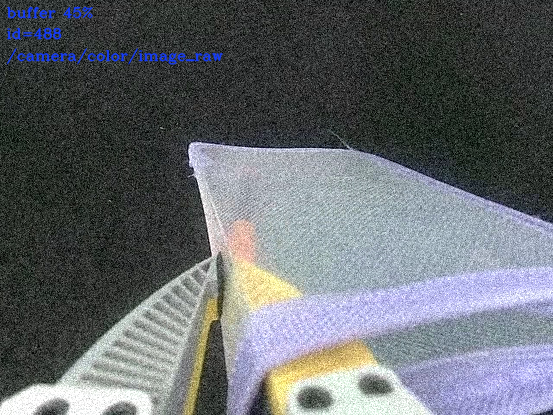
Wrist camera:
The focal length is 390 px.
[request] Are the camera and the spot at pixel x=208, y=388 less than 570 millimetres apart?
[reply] Yes.
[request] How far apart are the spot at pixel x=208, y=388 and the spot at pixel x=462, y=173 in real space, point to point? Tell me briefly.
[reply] Estimated: 253 millimetres.
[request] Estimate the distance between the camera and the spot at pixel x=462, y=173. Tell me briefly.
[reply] Somewhere near 311 millimetres.
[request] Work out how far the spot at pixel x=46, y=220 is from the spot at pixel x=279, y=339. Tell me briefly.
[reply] About 232 millimetres, straight-line.
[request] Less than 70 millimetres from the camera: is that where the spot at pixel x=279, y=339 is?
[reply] No.
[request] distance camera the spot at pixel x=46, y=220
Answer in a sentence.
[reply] I'd estimate 266 millimetres.
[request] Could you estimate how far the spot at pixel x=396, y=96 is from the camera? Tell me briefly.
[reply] Around 300 millimetres.
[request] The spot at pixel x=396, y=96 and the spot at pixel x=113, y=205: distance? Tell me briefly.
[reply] About 222 millimetres.
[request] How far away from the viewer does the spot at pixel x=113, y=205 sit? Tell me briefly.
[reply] Estimated at 272 millimetres.
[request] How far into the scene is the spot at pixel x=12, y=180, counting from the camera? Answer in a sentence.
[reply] The camera is 262 millimetres from the spot at pixel x=12, y=180.
